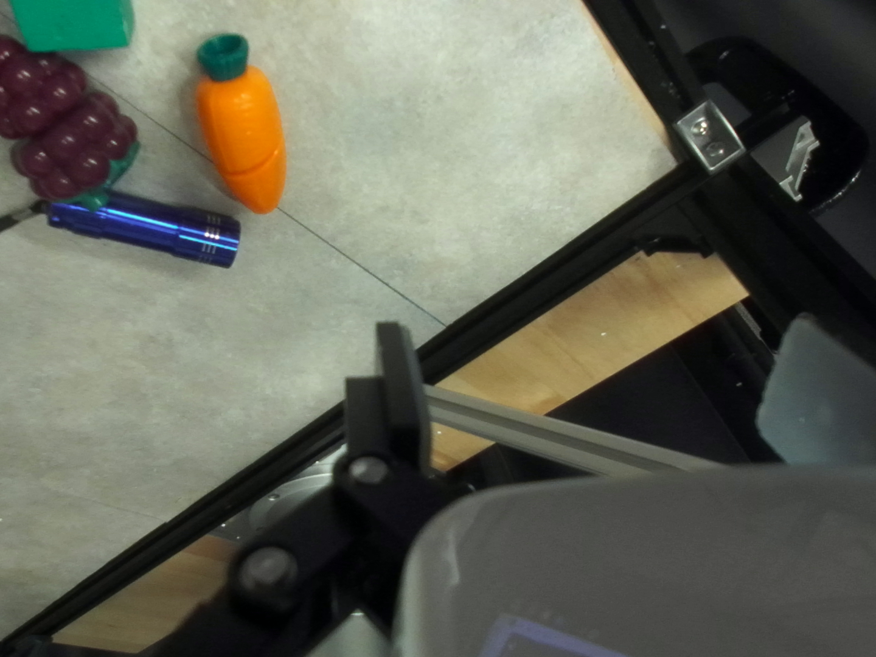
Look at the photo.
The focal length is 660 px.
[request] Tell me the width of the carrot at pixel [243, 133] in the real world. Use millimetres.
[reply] 33 mm
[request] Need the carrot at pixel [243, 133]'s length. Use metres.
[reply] 0.079 m
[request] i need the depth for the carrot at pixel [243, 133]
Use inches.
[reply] 10.7 in
